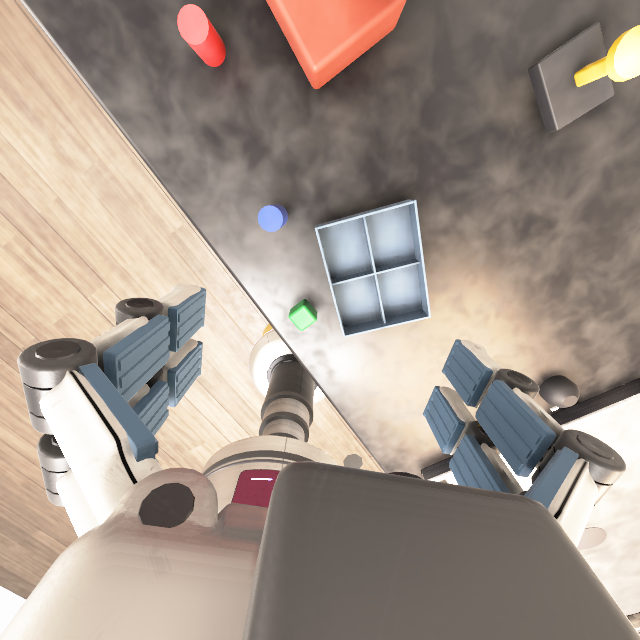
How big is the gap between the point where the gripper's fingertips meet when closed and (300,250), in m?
0.267

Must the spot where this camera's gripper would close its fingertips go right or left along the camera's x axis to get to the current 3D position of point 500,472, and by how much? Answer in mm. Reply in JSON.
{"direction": "right", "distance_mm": 65}

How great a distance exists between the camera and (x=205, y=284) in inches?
54.52

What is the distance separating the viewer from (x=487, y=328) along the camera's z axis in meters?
0.431

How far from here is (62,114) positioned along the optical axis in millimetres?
1127

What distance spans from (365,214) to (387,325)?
14.6cm

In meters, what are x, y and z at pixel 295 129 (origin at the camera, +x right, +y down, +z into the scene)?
(-0.028, -0.218, 0.337)

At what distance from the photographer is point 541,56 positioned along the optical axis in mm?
309

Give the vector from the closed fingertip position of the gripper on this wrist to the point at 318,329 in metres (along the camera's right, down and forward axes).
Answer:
(-0.004, -0.004, 0.286)

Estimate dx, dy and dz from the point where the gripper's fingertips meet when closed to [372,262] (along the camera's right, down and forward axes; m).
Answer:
(0.064, -0.091, 0.223)

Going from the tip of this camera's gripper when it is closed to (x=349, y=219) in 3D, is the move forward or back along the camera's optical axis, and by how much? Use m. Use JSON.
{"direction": "forward", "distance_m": 0.195}

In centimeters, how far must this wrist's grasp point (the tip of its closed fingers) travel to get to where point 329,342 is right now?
29.5

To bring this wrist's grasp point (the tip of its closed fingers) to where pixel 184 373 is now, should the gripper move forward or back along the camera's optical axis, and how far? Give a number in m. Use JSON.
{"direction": "back", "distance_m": 0.021}

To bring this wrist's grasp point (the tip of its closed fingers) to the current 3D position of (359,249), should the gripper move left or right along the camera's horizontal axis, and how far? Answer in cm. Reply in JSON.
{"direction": "right", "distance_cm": 4.9}

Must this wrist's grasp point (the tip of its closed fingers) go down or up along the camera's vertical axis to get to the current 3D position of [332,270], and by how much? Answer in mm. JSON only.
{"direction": "up", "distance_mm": 85}

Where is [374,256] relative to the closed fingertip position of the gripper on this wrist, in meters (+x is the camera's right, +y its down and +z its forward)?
(0.070, -0.102, 0.239)

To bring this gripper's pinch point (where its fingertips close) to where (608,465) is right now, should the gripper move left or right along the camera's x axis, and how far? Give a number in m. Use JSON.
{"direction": "right", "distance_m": 0.074}

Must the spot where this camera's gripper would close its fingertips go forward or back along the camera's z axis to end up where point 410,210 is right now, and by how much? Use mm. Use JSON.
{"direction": "forward", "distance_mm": 209}

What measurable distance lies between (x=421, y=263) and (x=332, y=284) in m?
0.114

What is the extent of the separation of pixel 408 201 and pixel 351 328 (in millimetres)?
177
